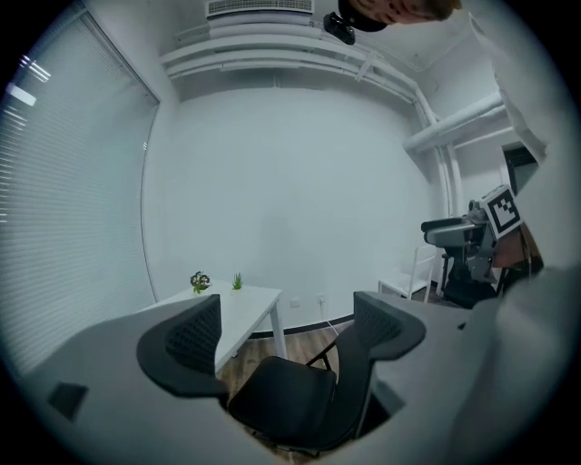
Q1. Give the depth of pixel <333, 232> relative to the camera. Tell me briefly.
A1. 123 centimetres or so.

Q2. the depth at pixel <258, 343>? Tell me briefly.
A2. Somewhere near 109 centimetres.

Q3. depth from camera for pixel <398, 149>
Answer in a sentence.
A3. The camera is 132 centimetres from pixel <398, 149>.

